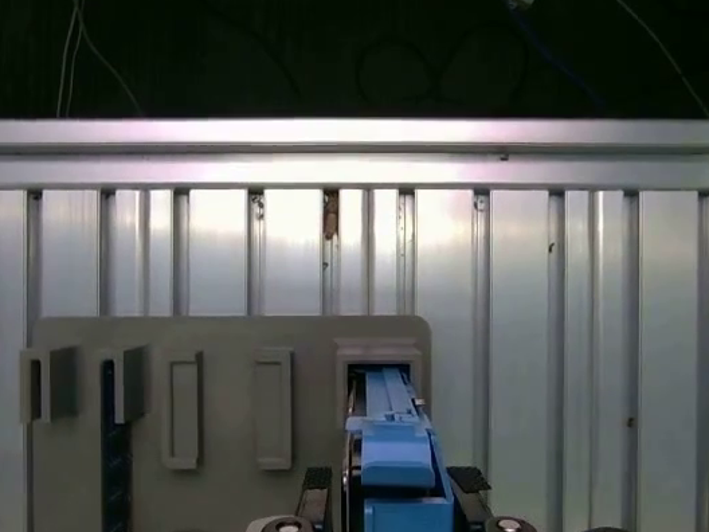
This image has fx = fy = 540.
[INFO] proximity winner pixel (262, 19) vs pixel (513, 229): pixel (513, 229)
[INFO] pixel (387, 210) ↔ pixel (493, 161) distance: 6.2 cm
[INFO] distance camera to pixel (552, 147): 28.4 cm
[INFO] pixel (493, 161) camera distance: 28.6 cm
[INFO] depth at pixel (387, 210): 28.6 cm
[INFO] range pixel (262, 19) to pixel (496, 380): 107.0 cm
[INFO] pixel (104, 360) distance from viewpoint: 25.1 cm
